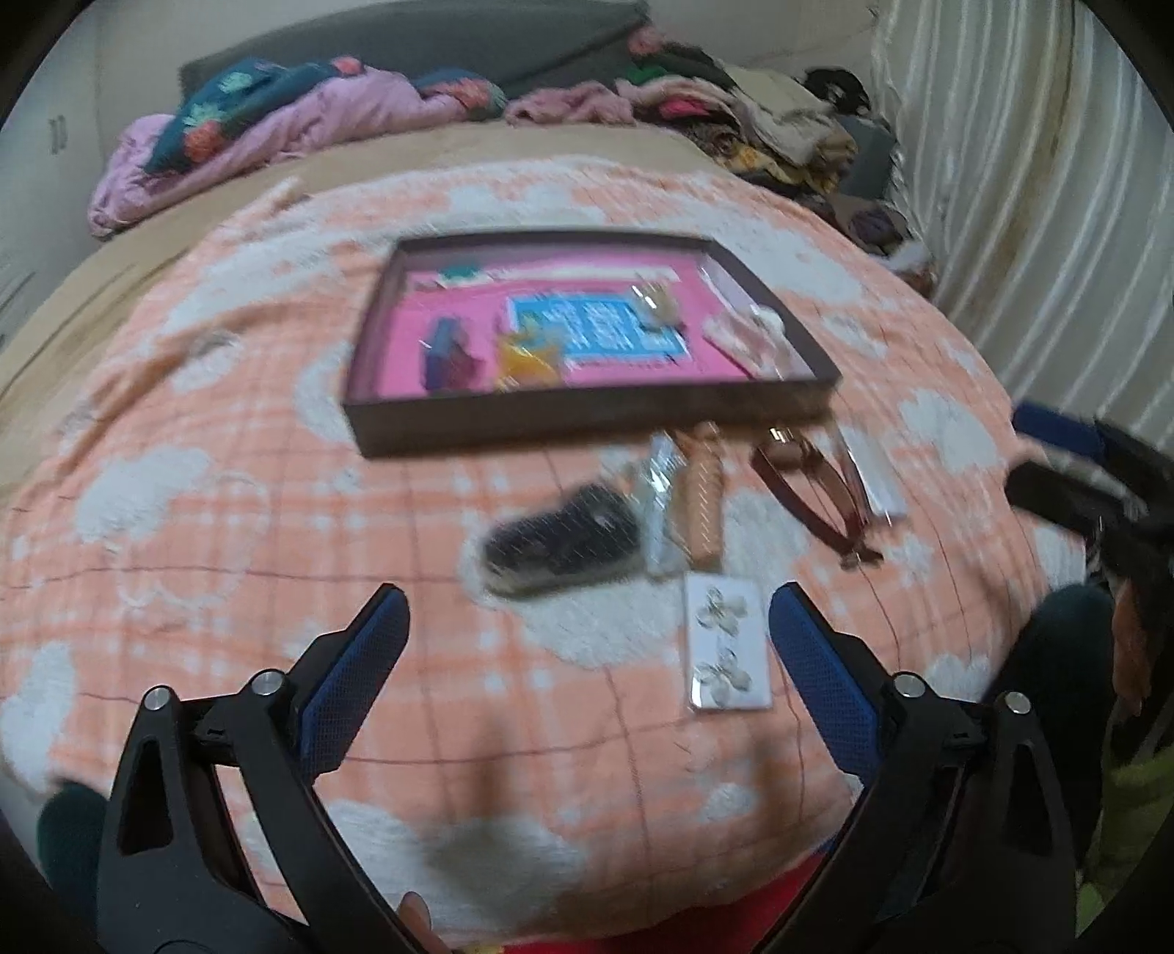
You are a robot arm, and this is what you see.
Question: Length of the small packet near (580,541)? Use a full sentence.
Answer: Measured end to end, the small packet near (580,541) is approximately 7.3 centimeters.

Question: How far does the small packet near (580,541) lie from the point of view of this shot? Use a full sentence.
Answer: The distance between the lens and the small packet near (580,541) is 19.2 centimeters.

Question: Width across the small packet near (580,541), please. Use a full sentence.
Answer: The small packet near (580,541) has a width of 3.5 centimeters.

